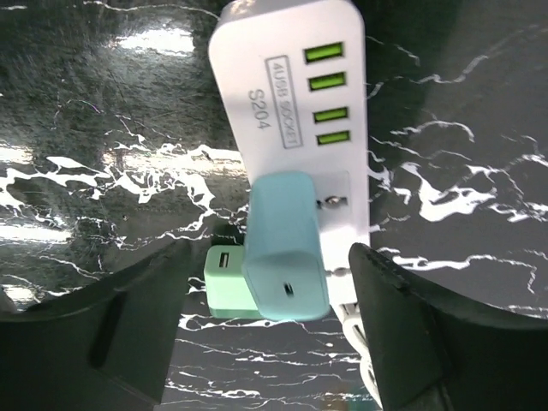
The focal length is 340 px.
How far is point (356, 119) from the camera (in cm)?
12.0
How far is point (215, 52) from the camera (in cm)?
10.5
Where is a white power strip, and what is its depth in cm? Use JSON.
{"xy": [288, 57], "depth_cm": 10.6}
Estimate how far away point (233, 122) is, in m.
0.12
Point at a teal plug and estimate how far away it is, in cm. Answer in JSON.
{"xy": [284, 273], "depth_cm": 11.4}
